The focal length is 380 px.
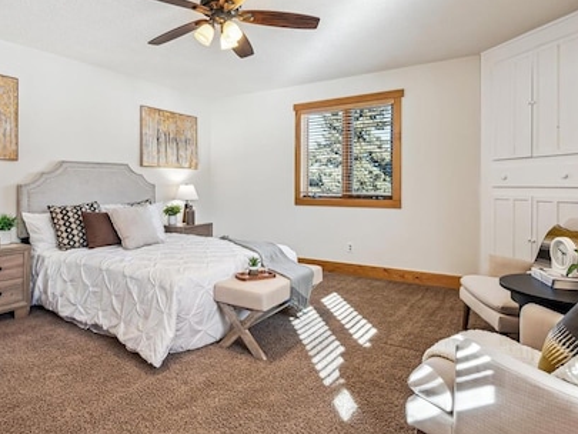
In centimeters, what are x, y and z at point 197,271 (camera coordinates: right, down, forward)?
(-65, 38, 265)

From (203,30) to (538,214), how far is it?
3305 mm

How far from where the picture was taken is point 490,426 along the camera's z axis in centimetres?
136

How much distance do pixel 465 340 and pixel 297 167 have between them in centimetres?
403

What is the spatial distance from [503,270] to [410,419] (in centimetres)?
193

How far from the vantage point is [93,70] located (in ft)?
13.4

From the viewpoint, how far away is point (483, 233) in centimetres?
425

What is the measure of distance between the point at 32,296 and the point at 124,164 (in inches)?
72.0

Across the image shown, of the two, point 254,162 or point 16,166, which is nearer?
point 16,166

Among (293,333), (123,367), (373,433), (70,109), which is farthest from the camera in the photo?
(70,109)

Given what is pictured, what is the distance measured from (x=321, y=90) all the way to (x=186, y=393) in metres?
4.09

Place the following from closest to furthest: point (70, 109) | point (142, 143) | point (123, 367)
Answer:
point (123, 367) → point (70, 109) → point (142, 143)

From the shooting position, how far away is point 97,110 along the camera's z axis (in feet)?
13.7

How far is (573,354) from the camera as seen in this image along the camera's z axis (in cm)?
143

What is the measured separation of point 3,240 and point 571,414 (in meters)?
4.12

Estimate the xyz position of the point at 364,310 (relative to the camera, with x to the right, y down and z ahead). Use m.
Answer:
(0.66, 0.83, 3.67)

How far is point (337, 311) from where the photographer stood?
11.8 ft

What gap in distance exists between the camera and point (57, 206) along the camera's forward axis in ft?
12.1

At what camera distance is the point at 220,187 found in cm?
596

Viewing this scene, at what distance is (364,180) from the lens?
16.4 ft

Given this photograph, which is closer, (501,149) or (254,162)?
(501,149)

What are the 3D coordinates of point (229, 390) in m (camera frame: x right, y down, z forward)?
(-0.35, 0.96, 2.21)

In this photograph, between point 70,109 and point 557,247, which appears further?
point 70,109
